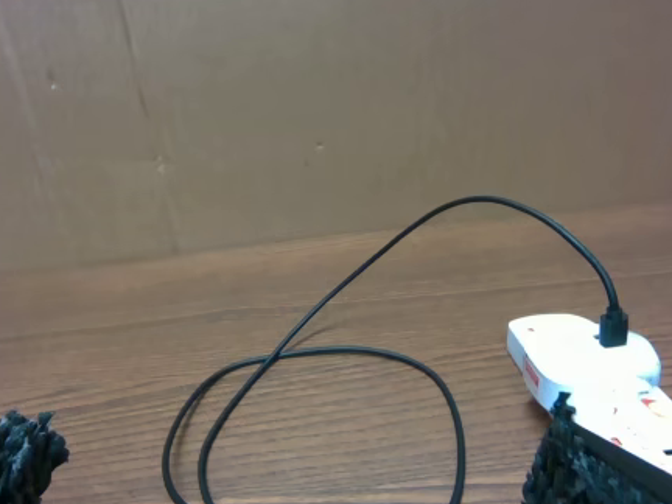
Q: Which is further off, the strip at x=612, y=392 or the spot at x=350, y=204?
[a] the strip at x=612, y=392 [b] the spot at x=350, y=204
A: [b]
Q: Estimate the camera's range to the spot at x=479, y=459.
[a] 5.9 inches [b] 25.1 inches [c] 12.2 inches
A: [c]
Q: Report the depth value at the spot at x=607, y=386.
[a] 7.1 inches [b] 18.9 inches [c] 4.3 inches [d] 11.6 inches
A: [d]
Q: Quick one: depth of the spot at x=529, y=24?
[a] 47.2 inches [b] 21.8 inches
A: [b]
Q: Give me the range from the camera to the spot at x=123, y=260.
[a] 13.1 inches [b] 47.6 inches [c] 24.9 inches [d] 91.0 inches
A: [c]
